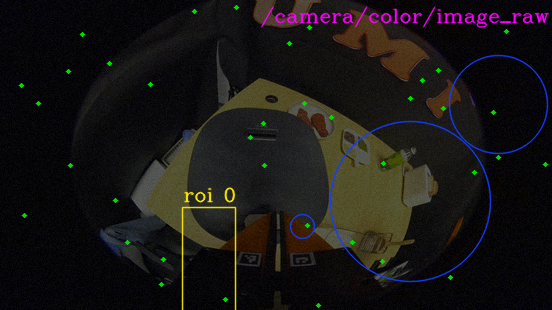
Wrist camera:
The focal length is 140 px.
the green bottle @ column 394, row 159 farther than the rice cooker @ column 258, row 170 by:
25.0 cm
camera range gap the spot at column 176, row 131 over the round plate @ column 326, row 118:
31.1 cm
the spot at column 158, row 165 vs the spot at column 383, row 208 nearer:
The spot at column 383, row 208
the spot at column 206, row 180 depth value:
16.0 cm
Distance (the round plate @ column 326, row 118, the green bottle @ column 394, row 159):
37.7 cm
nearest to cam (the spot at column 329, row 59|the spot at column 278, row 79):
The spot at column 329, row 59
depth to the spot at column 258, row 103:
54.0 cm
